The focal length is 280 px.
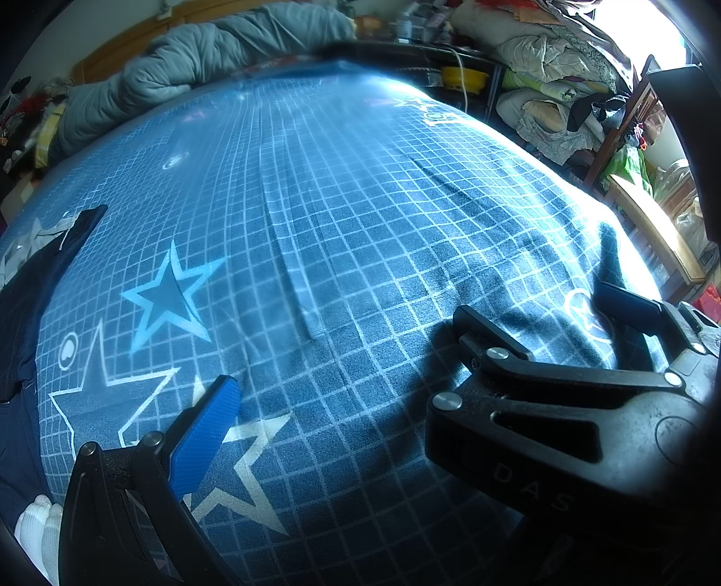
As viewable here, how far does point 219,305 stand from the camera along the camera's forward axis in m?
0.138

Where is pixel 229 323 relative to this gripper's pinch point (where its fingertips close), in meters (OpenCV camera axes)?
(-0.066, -0.025, 0.003)

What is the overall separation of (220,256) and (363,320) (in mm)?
100

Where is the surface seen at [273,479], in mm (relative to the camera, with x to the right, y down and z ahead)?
(-35, 72, 95)

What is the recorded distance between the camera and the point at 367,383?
0.384 ft

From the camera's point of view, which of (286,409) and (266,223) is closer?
(286,409)

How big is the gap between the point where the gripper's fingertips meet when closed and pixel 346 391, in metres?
0.016

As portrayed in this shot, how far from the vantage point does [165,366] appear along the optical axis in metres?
0.120

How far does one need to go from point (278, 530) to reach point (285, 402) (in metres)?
0.058

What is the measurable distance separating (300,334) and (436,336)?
2.53 inches

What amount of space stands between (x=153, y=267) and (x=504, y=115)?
1.060 meters

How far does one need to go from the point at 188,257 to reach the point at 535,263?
22.5 centimetres

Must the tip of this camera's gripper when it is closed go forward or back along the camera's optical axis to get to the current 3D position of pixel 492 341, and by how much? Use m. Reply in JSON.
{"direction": "back", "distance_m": 0.029}

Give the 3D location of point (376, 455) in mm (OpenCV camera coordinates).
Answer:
(8, 61, 101)

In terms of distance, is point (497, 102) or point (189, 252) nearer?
point (189, 252)

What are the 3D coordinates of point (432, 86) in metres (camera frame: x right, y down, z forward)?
(0.278, -0.810, 0.771)

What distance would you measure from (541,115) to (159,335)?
1.022m

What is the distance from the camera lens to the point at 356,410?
111mm

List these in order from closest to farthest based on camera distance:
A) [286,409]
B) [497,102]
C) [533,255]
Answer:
[286,409] < [533,255] < [497,102]

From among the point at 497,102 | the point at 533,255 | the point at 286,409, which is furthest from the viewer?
the point at 497,102

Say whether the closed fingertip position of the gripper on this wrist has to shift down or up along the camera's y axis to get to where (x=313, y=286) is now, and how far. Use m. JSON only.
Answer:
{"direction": "up", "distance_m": 0.045}

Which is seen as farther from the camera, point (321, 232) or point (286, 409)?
point (321, 232)

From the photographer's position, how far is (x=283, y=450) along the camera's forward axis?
0.102 m

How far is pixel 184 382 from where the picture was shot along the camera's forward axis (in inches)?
4.60

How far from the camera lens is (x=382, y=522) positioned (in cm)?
8.6

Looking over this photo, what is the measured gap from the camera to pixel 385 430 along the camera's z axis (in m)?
0.106

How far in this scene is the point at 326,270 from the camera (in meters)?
0.149
